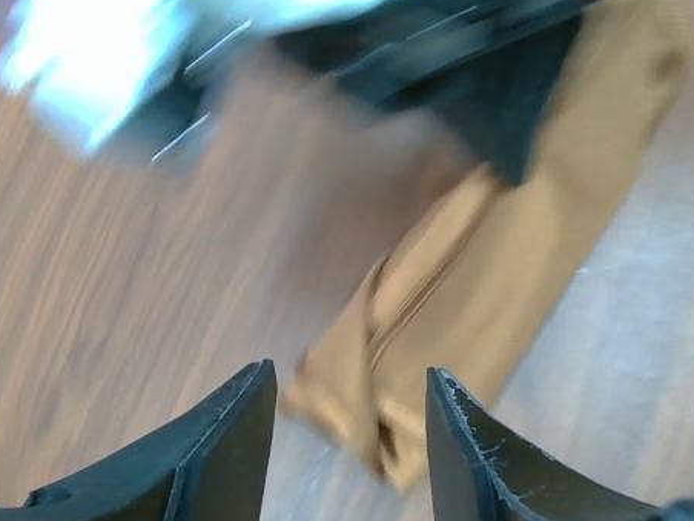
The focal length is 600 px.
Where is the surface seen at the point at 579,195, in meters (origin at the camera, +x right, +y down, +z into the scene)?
(0.100, -0.028, 0.253)

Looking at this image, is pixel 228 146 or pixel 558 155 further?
pixel 228 146

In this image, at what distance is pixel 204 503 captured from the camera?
8.7cm

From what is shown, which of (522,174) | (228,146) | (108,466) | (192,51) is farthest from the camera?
(228,146)

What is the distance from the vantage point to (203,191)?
0.319 m

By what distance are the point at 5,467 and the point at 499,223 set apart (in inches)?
10.66

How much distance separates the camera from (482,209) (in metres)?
0.242

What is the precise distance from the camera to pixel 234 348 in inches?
11.78

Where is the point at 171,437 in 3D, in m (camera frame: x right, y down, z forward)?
(-0.028, 0.029, 0.097)

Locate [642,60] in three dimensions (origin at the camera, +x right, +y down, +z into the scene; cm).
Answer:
(12.9, -8.7, 25.6)

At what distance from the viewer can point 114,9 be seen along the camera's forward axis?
0.387ft

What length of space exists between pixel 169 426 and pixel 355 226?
207mm

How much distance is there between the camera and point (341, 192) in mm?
307

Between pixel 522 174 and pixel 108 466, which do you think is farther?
pixel 522 174

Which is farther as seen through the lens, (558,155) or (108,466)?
(558,155)

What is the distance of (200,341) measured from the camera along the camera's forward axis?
303 millimetres

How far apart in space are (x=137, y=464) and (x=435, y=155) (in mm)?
244

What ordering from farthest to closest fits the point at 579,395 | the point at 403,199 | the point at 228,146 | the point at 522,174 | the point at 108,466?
the point at 228,146 → the point at 403,199 → the point at 579,395 → the point at 522,174 → the point at 108,466

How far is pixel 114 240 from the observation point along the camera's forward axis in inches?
12.66

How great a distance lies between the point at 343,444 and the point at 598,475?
0.117 metres

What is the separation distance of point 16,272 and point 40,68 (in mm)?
228

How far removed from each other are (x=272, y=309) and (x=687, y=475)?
207 mm

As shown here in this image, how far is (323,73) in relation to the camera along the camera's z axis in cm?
15.8
